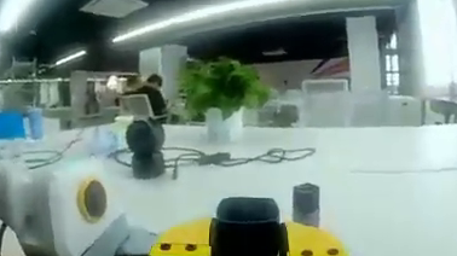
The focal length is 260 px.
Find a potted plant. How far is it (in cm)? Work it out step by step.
Position in the image: (221, 86)
Edges: (192, 118), (251, 68)
Size in pixels = √((251 − 192)² + (118 − 68)²) = 77 px
True size ≈ 28.0 cm
Distance = focal length × true size ÷ size in pixels = 260 × 28.0 ÷ 77 = 94.5 cm
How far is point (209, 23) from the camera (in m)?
4.63
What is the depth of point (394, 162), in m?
0.54
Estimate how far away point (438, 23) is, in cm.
268.3
